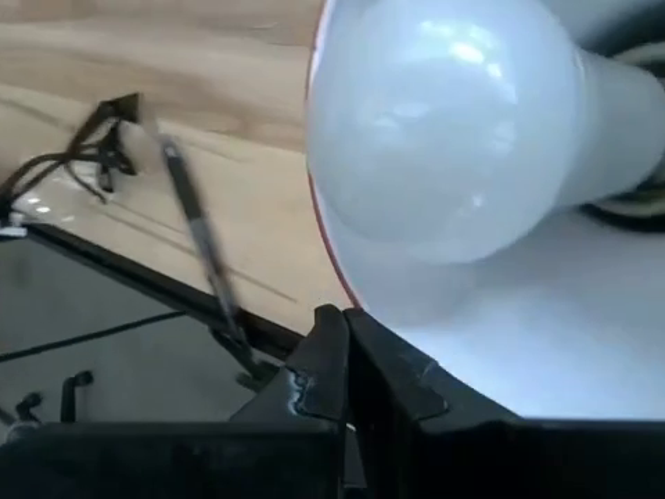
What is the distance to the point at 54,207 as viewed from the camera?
12.85 inches

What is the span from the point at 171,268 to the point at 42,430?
0.26m

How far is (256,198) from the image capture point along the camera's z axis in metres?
0.25

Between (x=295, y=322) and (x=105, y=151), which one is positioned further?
(x=105, y=151)

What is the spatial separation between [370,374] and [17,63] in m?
0.38

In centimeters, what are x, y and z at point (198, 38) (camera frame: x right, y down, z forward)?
(-7.5, -11.8, 24.8)

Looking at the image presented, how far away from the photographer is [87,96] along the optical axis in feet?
0.96

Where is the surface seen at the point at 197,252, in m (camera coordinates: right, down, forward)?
(-0.082, 0.002, 0.267)

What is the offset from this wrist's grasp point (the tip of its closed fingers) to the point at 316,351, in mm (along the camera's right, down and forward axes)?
(-7, -1, -30)

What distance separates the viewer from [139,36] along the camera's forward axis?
10.47 inches

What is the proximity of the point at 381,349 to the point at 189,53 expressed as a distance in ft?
0.76

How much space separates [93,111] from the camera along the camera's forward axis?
291mm

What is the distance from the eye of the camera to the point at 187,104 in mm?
258

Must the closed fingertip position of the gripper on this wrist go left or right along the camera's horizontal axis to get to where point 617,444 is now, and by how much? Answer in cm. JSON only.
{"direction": "right", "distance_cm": 1.8}

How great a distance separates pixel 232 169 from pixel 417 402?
0.693ft

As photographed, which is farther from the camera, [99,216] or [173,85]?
[99,216]

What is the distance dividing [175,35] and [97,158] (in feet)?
0.32

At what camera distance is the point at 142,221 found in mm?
288

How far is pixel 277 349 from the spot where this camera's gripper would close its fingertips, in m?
0.15

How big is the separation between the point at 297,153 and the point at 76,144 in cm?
17.1

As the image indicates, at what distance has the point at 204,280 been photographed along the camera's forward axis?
27.3cm

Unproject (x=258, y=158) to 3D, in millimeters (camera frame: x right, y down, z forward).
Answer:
(-41, -49, 243)

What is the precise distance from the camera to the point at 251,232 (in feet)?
0.83

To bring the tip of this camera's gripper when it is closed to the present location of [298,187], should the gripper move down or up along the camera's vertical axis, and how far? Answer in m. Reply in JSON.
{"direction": "up", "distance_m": 0.051}

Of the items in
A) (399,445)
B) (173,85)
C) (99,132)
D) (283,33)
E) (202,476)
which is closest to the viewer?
(202,476)

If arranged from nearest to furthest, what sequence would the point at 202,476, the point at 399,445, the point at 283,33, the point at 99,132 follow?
the point at 202,476 < the point at 399,445 < the point at 283,33 < the point at 99,132

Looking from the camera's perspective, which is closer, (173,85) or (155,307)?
(173,85)
